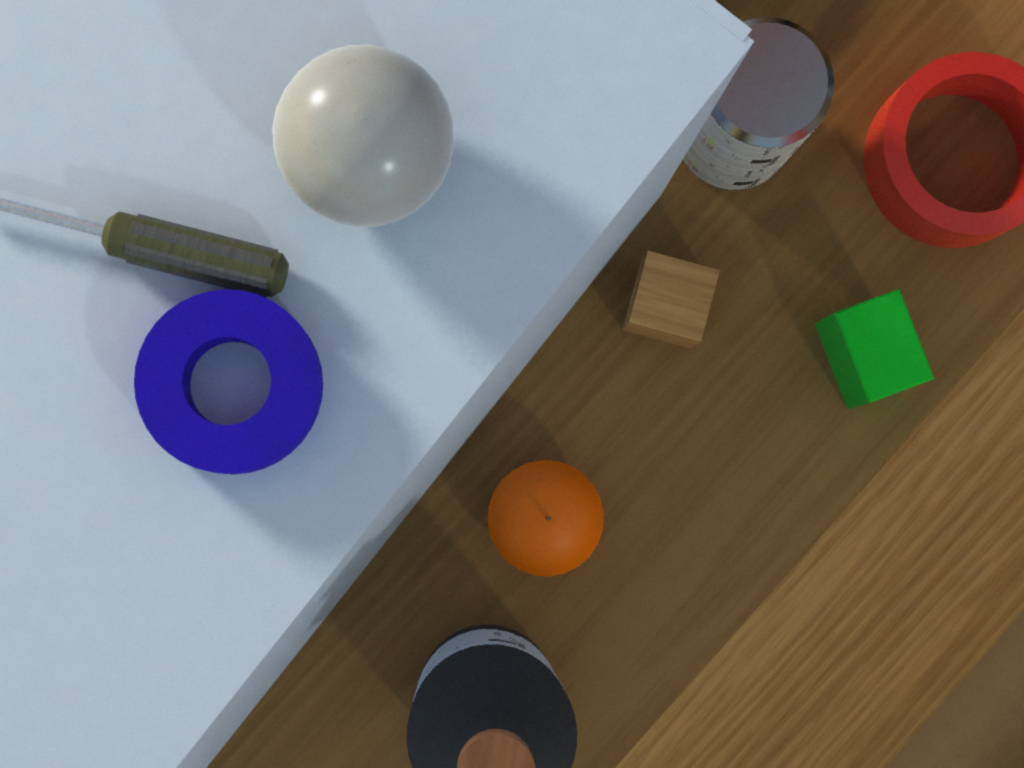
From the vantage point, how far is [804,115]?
869 millimetres

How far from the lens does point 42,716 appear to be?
64.2 centimetres

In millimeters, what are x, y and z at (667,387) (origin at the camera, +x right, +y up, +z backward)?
(87, -2, -980)

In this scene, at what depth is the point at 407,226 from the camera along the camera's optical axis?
0.659 metres

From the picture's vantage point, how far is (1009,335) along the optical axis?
6.131 ft

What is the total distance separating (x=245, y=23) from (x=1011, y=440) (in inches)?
53.81

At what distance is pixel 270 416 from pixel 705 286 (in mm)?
371

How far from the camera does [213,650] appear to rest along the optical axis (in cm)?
64.6

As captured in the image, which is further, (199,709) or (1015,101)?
(1015,101)

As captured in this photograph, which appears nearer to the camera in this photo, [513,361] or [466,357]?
[466,357]

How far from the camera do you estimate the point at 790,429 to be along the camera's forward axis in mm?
980

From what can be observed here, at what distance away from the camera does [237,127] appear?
2.166 ft

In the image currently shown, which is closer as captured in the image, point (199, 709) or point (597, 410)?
point (199, 709)

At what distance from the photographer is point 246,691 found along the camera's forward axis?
0.720m

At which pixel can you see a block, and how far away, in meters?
[671,300], 0.944 meters

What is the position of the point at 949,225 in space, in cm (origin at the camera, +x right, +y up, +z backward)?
(23.5, 8.5, -94.2)

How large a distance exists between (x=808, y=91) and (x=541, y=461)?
0.782 ft

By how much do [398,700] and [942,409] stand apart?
104.7cm
